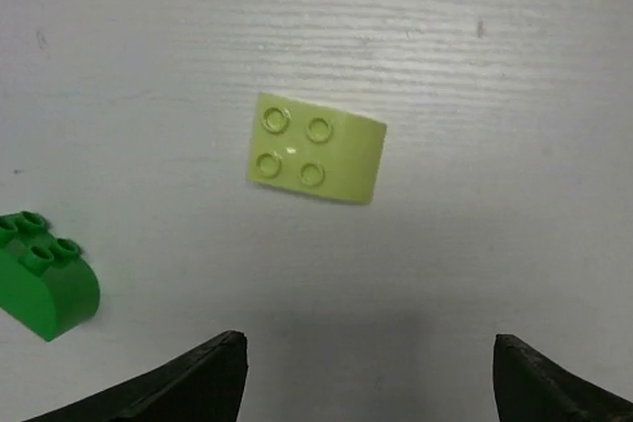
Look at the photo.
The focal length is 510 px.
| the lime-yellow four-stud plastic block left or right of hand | Left |
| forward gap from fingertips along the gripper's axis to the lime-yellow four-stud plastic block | 3.0 inches |
